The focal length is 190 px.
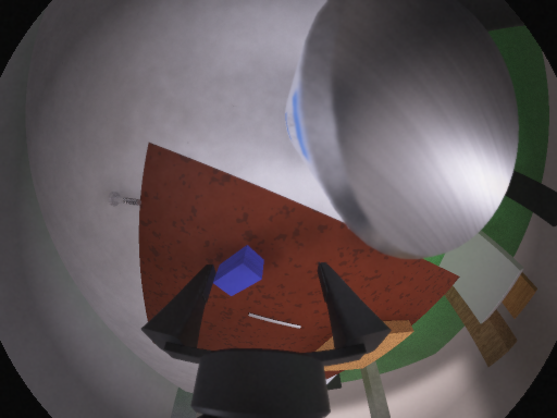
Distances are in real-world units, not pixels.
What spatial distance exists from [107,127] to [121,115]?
24 millimetres

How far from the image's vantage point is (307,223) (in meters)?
0.157

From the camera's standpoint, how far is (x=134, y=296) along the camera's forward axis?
216mm

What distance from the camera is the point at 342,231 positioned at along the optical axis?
160mm

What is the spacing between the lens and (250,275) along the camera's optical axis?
14.9 centimetres

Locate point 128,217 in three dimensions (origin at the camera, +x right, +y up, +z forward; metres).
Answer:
(-0.156, -0.009, 0.157)

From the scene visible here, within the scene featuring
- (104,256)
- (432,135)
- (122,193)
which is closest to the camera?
(432,135)

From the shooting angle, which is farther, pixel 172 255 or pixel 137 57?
pixel 172 255

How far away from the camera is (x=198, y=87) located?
0.368ft

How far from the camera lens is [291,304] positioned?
0.661 ft

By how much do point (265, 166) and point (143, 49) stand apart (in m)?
0.154

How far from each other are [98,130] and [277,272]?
23.5 cm

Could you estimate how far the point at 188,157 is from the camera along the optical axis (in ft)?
0.441

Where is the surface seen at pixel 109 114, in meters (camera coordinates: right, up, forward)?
(-0.158, 0.088, 0.113)

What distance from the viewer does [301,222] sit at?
0.514ft

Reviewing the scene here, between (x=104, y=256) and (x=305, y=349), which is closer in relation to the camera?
(x=104, y=256)

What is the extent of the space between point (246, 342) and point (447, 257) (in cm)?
192.8
